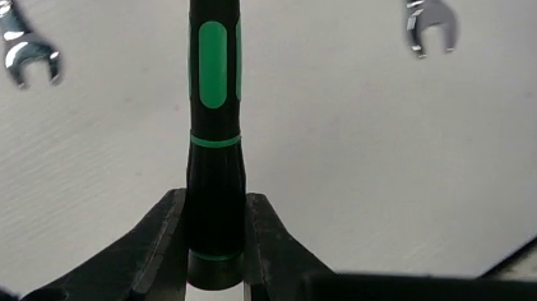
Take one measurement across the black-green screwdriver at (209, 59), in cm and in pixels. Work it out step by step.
Real span ≈ 1.2 cm
Edge pixels: (189, 59), (240, 61)
Apparent span = √((240 - 189)² + (61 - 59)²) = 51 px
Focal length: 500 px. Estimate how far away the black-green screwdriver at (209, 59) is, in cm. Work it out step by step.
Depth = focal length × real span / apparent span = 500 × 1.2 / 51 = 11.8 cm
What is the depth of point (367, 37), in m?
0.28
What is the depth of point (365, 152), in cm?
28.7
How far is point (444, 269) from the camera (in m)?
0.31
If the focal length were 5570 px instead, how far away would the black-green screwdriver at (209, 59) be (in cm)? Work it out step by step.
Depth = focal length × real span / apparent span = 5570 × 1.2 / 51 = 131.1 cm
